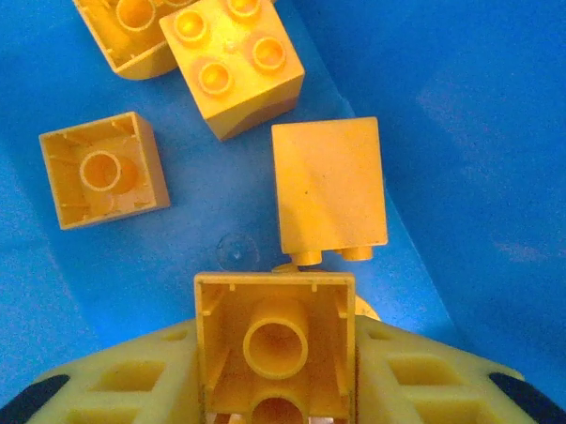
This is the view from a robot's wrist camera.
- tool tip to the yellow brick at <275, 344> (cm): 1.3
